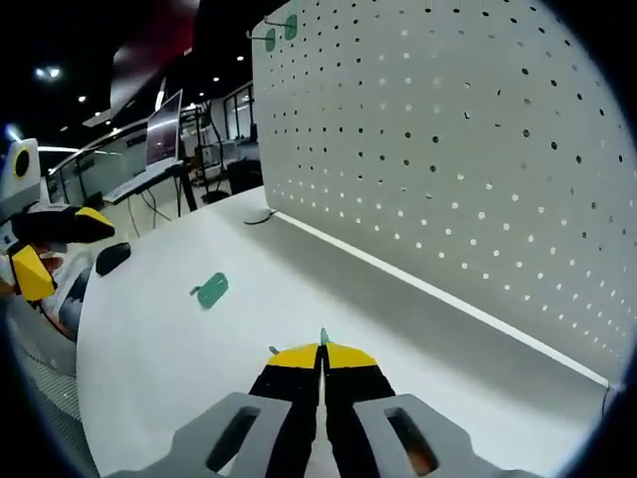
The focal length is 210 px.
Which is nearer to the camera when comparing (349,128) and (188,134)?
(349,128)

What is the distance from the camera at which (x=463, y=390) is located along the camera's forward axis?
108 millimetres

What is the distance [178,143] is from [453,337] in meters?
0.75

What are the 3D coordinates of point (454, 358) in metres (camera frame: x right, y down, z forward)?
(0.114, 0.096, 0.136)

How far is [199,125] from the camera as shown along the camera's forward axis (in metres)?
2.34

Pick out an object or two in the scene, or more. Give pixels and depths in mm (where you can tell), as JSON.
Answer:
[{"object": "hook", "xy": [323, 336]}, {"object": "flat green plate", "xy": [211, 291], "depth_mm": 200}, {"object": "counter", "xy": [159, 339], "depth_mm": 155}]

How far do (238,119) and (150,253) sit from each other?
577.9 cm

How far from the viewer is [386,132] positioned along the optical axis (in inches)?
6.56

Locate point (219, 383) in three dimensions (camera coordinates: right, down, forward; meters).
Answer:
(-0.082, 0.110, 0.128)

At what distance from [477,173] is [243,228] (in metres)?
0.34

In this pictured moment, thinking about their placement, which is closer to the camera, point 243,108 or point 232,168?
point 232,168

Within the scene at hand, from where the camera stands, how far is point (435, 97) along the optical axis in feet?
0.39

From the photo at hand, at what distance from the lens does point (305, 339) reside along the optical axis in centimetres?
17.0

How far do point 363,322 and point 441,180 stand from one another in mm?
143

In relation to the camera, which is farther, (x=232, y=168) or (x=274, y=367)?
(x=232, y=168)

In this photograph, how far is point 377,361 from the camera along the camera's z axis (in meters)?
0.15

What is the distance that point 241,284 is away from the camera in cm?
23.0

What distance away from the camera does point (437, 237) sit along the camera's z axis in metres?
0.17
